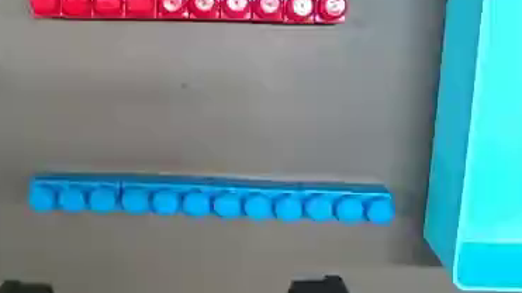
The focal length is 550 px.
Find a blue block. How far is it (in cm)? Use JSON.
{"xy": [73, 192], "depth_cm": 54.9}
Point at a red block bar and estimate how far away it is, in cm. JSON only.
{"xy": [83, 2], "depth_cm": 53.4}
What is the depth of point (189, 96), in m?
0.586
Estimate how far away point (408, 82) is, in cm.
58.2
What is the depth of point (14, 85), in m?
0.585
